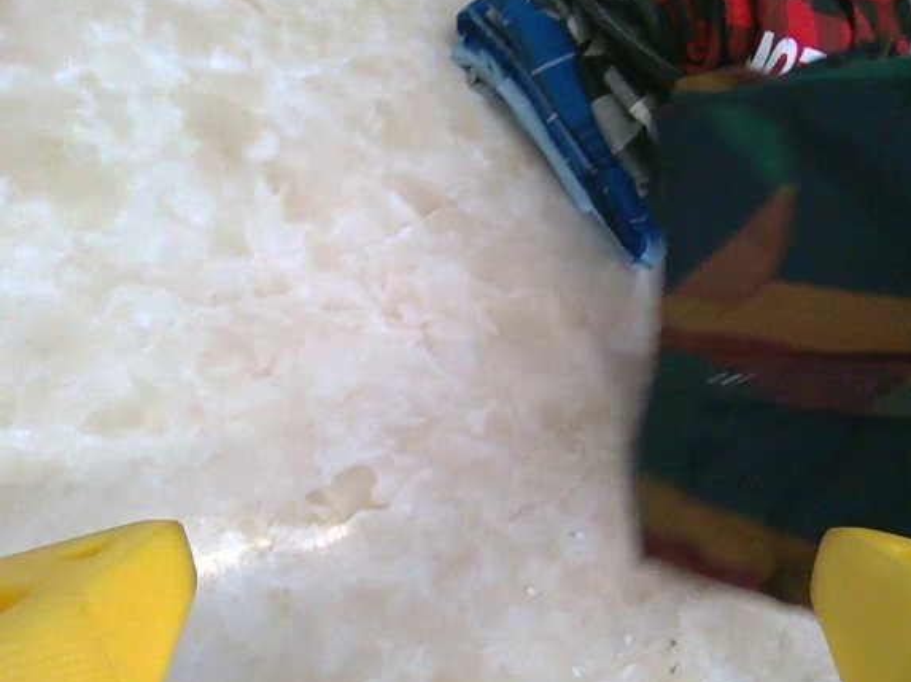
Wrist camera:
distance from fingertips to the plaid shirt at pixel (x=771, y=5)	395 mm
